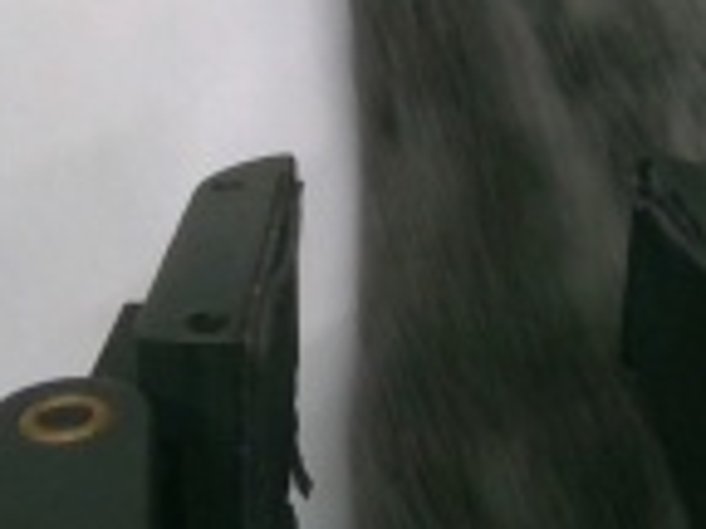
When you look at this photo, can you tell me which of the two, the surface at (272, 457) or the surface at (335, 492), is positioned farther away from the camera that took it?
surface at (335, 492)
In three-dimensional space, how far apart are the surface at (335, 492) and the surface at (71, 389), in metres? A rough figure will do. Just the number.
0.06
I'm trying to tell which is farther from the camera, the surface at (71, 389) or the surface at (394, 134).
surface at (394, 134)
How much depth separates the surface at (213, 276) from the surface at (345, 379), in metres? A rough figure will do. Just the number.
0.05
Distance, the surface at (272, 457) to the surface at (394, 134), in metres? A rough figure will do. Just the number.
0.08
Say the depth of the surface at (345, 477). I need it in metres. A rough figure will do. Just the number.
0.13
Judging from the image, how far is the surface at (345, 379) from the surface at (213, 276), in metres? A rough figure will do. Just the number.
0.05
